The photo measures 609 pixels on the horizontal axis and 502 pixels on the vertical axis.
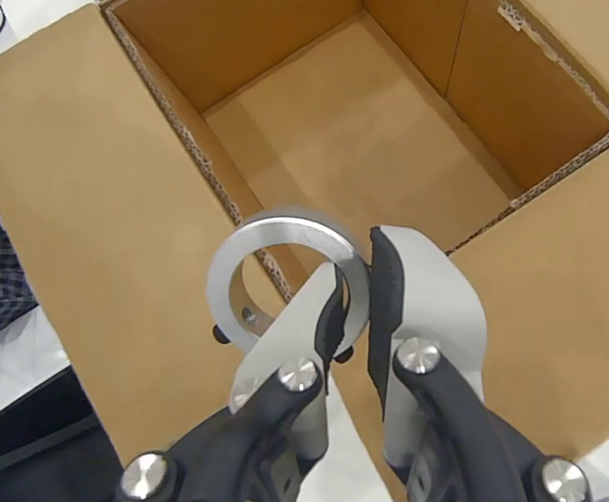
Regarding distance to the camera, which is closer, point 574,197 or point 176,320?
point 574,197

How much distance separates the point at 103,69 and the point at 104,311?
168 mm

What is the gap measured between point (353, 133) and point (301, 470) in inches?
15.02

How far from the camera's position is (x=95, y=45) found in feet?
1.017

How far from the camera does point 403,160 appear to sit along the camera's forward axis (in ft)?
1.341

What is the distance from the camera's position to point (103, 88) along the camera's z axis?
0.299 meters

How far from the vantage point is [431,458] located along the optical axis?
0.248 ft

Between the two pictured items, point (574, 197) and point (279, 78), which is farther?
point (279, 78)

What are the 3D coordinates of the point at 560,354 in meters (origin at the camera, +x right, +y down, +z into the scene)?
(0.109, 0.045, 0.161)

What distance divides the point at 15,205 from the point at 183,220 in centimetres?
11.0

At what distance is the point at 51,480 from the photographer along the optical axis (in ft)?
2.193

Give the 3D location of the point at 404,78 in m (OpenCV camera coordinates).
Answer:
(0.103, -0.183, 0.428)

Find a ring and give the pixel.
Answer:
(220, 280)

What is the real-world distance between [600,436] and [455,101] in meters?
0.347

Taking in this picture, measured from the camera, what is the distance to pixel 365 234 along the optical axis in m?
0.401

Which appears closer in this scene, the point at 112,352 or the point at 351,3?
the point at 112,352

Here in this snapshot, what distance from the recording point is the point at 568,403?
147 mm

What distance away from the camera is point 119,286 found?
0.258 metres
